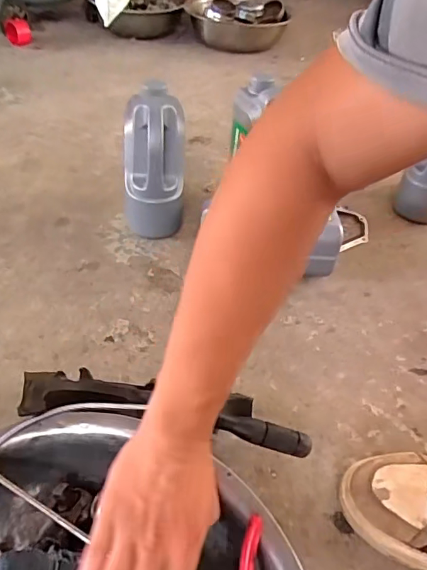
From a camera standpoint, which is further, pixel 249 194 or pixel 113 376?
pixel 113 376

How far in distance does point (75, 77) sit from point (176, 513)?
125.7 centimetres

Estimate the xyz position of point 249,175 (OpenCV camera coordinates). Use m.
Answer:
(0.021, -0.065, 0.280)

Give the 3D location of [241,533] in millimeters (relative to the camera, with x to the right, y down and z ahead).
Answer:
(23, 209, 397)

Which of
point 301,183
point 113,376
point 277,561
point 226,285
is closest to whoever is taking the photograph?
point 301,183

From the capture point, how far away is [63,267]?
727mm

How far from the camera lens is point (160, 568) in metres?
0.315

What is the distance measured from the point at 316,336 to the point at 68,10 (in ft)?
5.612

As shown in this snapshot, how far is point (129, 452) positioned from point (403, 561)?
0.973ft

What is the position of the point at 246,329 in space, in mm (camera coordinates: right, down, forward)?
(23, 31, 327)

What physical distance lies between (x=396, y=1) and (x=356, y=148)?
68 millimetres

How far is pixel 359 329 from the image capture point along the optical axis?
0.688m

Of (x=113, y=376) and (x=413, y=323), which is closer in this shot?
(x=113, y=376)

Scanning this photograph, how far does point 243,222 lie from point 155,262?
47.1 centimetres

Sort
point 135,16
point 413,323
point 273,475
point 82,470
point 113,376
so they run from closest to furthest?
point 82,470, point 273,475, point 113,376, point 413,323, point 135,16

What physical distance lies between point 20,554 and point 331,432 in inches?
13.87

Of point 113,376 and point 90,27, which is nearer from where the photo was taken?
point 113,376

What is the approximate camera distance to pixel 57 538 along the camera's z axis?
1.288ft

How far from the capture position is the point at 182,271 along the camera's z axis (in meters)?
0.748

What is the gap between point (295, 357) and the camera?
2.087 ft

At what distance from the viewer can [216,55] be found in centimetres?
158.1

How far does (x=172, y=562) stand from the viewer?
1.050ft

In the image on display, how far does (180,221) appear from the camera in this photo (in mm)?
824
